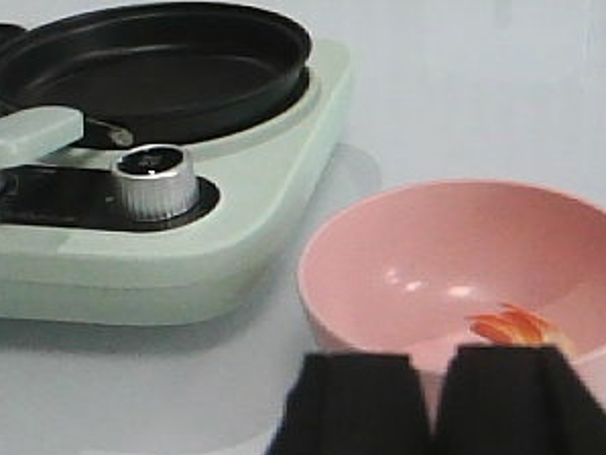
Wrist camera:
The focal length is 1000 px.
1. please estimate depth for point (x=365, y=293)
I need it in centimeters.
40.4 centimeters
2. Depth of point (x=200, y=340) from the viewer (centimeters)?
43.5 centimeters
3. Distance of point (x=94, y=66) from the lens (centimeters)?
57.0 centimeters
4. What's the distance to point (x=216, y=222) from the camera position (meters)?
0.403 meters
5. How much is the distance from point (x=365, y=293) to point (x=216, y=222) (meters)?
0.066 meters
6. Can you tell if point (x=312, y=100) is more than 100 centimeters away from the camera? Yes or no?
no
